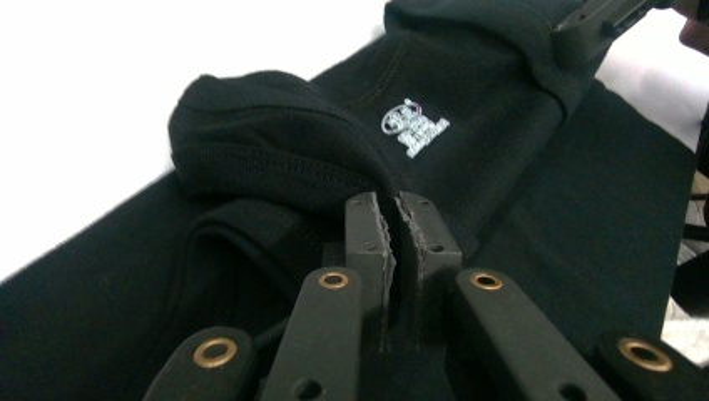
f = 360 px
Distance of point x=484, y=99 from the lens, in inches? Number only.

7.0

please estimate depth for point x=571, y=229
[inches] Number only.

7.7

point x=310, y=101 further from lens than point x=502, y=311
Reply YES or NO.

YES

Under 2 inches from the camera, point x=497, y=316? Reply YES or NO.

NO

